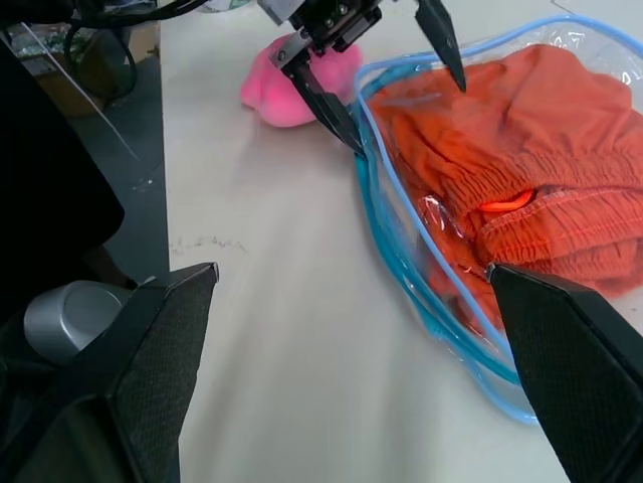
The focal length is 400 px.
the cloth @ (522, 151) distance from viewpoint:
8.8 in.
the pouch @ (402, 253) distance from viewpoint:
8.6 in.
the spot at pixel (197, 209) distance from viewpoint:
11.1 in.
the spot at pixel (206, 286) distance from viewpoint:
3.7 in.
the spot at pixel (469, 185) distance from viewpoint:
8.4 in.
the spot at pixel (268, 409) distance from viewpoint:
7.4 in.
